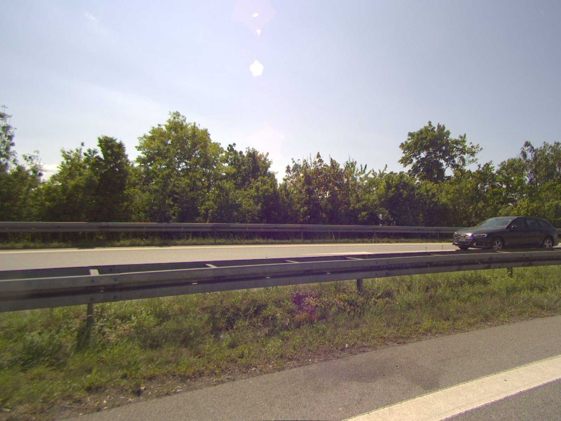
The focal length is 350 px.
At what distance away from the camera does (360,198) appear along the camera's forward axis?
2017 cm

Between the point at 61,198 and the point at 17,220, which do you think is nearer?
the point at 17,220

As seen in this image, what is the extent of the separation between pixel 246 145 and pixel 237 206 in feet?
33.6

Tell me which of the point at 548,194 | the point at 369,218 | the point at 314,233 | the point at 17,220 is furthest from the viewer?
the point at 548,194

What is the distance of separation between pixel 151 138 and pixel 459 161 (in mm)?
24889

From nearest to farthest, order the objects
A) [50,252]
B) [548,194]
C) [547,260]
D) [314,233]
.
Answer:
[547,260] → [50,252] → [314,233] → [548,194]

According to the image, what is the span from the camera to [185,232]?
16.8 m

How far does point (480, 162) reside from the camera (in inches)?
1087

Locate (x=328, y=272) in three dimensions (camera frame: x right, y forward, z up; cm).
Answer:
(72, 516, -89)

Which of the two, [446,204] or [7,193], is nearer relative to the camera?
[7,193]

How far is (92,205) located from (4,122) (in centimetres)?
494

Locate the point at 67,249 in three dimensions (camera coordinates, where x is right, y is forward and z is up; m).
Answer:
(-6.34, 10.61, -1.13)

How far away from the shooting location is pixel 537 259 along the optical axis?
283 inches

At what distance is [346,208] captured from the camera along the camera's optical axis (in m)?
19.4

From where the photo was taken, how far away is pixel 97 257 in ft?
31.3

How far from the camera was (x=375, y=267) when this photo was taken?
18.3ft

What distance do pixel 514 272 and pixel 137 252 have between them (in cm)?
994

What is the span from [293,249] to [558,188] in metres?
27.9

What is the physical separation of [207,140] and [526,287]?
736 inches

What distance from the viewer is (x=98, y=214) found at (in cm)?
1443

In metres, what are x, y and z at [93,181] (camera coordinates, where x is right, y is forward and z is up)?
(-7.75, 14.81, 1.14)

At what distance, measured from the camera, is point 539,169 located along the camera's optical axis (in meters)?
32.9

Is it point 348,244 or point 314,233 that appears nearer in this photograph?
point 348,244
